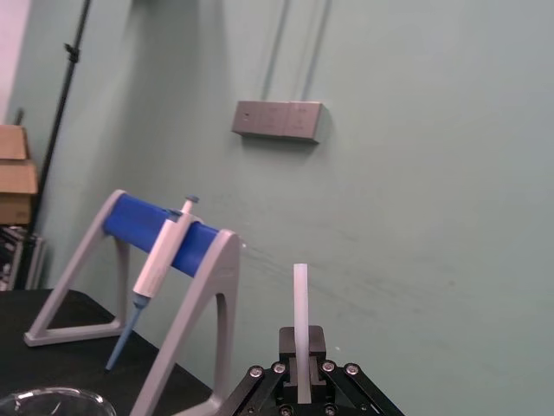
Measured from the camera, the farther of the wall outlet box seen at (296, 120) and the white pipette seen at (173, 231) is the wall outlet box.
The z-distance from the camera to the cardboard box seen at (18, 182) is 151 cm.
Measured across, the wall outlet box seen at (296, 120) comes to 9 cm.
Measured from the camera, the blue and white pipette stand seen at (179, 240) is 46 cm away.
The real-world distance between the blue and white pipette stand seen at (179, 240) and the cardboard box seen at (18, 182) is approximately 149 cm.
